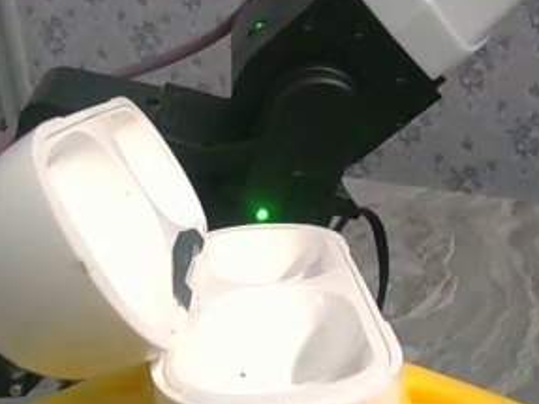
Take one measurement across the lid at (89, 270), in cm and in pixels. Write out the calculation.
Physical span ≈ 2.2 cm
Opposite edges: (24, 138), (136, 363)
Apparent span = √((136 − 24)² + (363 − 138)²) = 251 px
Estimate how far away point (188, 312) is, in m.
0.07
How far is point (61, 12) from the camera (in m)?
0.83
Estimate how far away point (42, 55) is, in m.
0.86
